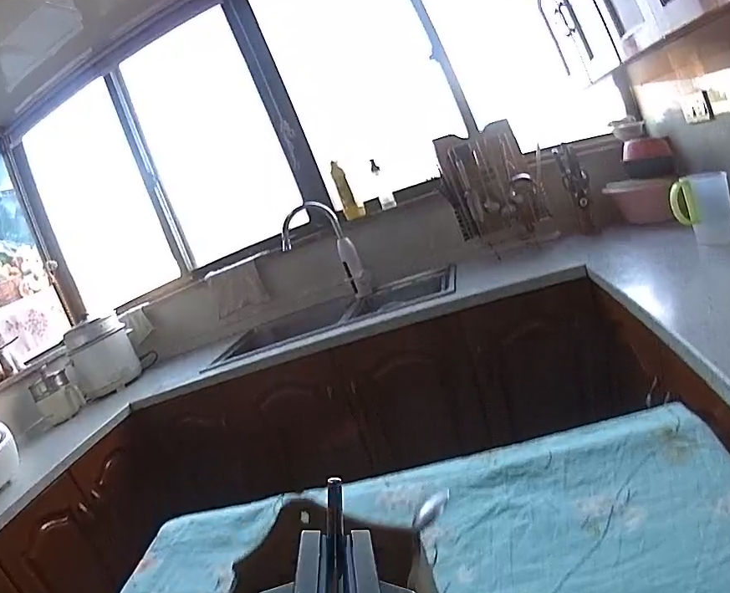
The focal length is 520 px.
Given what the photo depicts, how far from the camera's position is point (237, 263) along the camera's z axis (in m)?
1.94

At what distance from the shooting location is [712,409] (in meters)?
0.55

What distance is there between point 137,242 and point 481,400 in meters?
1.70

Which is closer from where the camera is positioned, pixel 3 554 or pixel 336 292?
pixel 3 554

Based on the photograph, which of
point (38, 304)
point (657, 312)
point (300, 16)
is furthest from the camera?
point (38, 304)

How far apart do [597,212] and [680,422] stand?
1169 millimetres

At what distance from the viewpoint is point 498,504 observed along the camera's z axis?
0.52 meters

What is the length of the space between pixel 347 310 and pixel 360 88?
92.0cm

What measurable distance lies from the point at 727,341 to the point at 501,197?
3.418 feet

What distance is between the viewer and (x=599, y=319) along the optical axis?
3.943ft

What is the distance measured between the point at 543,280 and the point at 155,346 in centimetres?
159.8

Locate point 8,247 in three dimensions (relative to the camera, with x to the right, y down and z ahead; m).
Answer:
(-1.638, -0.319, 1.998)

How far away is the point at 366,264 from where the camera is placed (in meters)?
1.85

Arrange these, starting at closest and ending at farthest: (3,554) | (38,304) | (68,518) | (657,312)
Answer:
(657,312)
(3,554)
(68,518)
(38,304)

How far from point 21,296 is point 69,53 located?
3.812 ft

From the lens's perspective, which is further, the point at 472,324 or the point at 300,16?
the point at 300,16

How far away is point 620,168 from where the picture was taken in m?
1.53

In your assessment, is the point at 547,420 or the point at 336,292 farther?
the point at 336,292

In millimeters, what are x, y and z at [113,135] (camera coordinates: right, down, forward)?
(-1125, -800, 2113)

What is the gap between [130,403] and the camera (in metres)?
1.53

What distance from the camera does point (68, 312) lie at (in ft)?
7.45

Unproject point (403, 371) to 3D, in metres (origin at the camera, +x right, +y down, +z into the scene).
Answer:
(0.102, 0.198, 1.355)

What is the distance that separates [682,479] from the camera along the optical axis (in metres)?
0.43
